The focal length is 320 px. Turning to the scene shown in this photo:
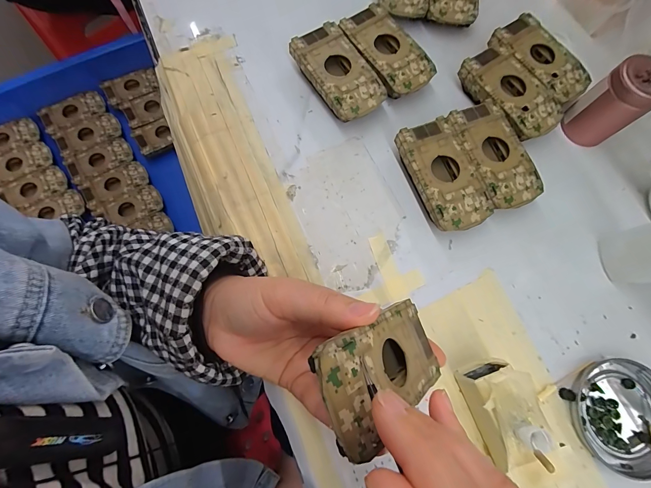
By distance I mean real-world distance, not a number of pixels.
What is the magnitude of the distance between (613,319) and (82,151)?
0.711 m

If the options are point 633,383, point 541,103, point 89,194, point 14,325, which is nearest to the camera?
point 14,325

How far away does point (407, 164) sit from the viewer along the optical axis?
271 millimetres

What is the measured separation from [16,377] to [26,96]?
544 mm

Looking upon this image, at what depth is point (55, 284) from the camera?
0.187 meters

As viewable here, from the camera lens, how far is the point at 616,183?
29.8 centimetres

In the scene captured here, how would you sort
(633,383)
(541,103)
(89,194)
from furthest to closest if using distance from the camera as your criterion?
(89,194) > (541,103) > (633,383)

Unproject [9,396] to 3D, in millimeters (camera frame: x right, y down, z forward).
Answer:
(-159, 77, 159)

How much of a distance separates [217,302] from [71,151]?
0.489m

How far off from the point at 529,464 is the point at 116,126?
0.667 m

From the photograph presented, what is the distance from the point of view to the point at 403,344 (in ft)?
0.587

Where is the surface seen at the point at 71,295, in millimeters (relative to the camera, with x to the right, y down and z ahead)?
(-156, 32, 195)

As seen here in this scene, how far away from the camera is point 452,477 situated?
94 mm

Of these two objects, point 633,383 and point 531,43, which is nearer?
point 633,383

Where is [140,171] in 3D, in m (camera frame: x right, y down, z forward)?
(-0.300, -0.118, 0.512)

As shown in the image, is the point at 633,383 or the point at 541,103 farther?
the point at 541,103

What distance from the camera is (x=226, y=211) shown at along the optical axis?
10.44 inches

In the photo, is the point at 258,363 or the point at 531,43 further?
the point at 531,43

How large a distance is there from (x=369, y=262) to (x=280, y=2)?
434 mm

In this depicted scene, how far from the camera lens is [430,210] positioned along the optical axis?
25.9 centimetres

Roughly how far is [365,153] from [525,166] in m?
0.137

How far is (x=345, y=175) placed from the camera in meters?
0.284

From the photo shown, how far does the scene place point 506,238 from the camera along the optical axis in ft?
0.897
